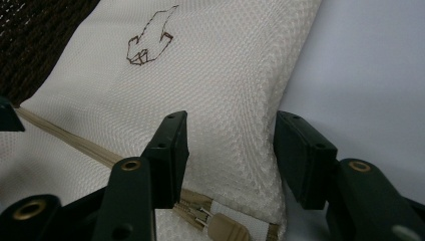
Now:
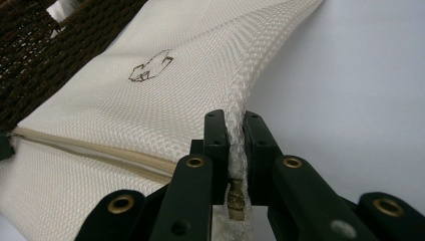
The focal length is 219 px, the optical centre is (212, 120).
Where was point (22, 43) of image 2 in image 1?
out of view
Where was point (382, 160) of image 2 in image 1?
out of view
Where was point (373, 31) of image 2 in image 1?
out of view
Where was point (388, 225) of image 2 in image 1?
on the gripper
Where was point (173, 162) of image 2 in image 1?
hidden
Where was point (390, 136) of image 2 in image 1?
out of view
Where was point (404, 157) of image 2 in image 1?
out of view
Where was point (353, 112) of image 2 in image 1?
[398, 77]
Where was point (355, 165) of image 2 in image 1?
[398, 147]
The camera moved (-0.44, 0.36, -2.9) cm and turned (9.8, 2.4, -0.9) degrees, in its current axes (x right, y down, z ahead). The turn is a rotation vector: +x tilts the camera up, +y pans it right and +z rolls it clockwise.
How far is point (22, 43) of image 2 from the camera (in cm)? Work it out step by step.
In image 1: out of view, so can't triangulate
Estimated depth ≈ 27.6 cm
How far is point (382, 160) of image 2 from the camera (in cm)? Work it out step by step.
In image 1: out of view, so can't triangulate
Estimated depth ≈ 12.0 cm
